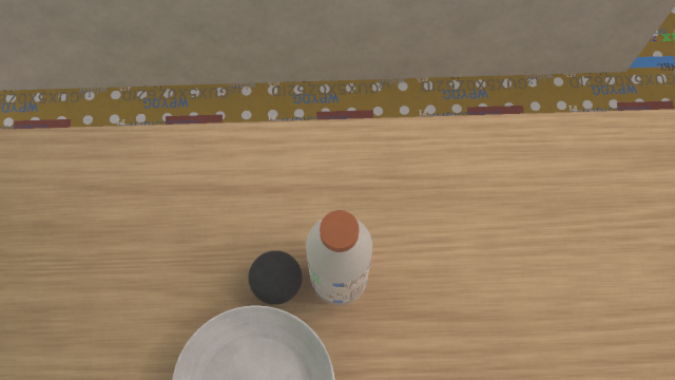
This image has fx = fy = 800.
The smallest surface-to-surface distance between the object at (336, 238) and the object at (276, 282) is 7 mm.
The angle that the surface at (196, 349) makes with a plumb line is 26 deg.
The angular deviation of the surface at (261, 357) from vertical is 90 deg.
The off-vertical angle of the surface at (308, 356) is 36 deg.
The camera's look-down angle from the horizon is 72 deg.
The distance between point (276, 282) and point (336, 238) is 137 mm.
